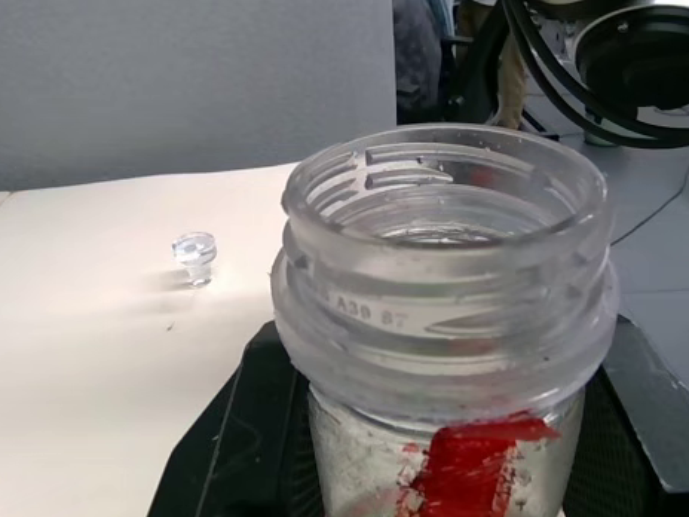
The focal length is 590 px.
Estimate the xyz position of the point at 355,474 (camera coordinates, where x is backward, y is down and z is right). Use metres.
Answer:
(-0.067, 0.025, 0.001)

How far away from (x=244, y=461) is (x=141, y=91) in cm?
60.0

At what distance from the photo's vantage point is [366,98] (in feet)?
2.02

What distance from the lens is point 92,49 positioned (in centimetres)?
57.6

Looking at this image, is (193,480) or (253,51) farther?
(253,51)

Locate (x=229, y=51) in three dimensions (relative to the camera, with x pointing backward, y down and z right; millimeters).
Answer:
(-577, -201, -111)

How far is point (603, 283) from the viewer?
60 mm

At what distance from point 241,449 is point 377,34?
57.5cm

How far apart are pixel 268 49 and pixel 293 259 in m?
0.56

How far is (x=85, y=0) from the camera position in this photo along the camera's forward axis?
0.55 m

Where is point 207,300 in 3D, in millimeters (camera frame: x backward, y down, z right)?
(-392, 28, -90)

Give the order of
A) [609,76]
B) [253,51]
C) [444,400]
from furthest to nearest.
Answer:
[253,51] → [609,76] → [444,400]

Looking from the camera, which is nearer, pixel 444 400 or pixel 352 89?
pixel 444 400

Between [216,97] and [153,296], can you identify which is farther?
[216,97]

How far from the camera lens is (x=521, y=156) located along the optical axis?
70 millimetres

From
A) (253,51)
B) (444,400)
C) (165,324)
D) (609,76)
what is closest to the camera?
(444,400)

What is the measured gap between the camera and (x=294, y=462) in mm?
61

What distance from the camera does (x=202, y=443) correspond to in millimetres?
64

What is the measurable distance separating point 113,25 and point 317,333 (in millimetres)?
591

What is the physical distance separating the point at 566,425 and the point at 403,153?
3.8cm

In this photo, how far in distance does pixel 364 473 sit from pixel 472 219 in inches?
1.32

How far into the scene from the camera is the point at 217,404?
2.68 inches

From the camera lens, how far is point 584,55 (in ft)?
0.86
